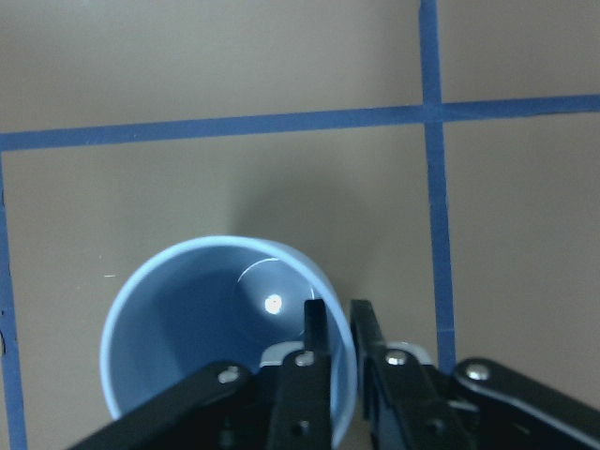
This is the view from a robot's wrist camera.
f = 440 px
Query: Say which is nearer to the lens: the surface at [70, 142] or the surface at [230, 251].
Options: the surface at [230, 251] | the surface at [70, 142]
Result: the surface at [230, 251]
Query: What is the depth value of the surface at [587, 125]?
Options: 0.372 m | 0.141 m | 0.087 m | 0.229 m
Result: 0.229 m
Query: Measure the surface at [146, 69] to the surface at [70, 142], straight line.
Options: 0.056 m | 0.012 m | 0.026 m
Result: 0.056 m
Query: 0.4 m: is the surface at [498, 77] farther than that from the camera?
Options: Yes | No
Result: No
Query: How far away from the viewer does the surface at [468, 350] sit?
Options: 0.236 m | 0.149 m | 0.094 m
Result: 0.236 m
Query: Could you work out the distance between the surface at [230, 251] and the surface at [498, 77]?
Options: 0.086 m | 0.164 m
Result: 0.164 m
